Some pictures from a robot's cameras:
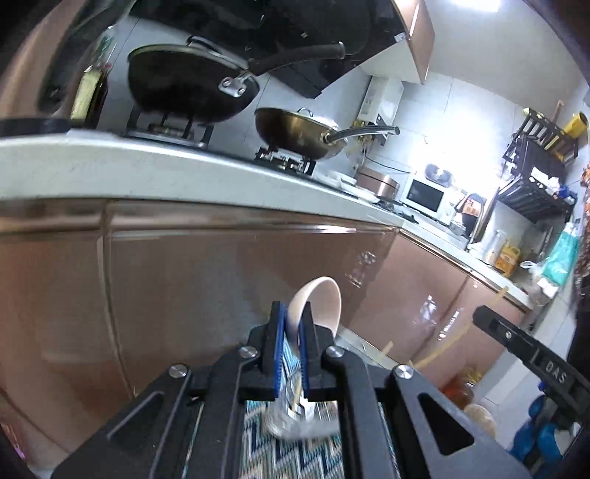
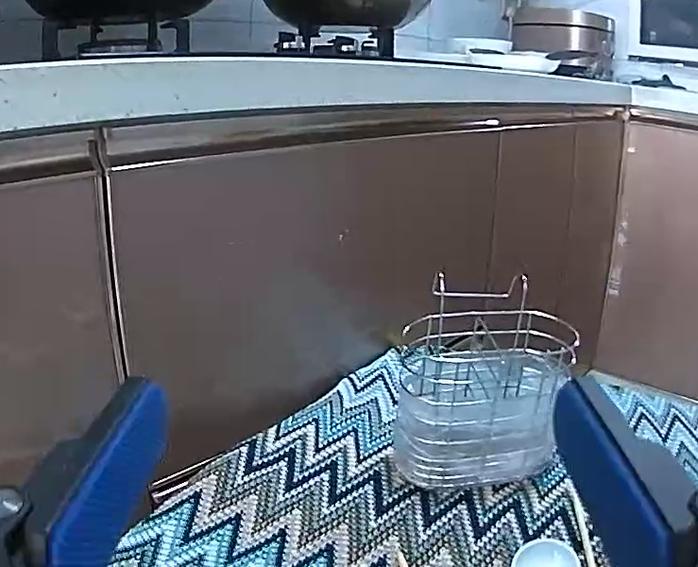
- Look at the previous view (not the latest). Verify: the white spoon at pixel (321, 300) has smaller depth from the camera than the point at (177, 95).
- Yes
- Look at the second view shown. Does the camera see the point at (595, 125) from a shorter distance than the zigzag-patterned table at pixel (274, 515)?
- No
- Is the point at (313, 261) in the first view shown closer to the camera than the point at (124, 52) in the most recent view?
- Yes
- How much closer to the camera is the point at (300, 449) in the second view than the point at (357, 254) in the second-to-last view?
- 19.9 centimetres
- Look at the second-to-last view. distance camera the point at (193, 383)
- 6.6 centimetres
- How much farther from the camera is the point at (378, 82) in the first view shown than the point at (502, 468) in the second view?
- 66.5 centimetres
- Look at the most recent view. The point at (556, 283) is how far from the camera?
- 105.9 centimetres
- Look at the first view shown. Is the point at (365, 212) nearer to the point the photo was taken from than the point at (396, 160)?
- Yes
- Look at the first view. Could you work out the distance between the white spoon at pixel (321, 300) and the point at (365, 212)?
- 48.2 centimetres
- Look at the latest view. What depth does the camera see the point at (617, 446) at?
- 9.3 centimetres
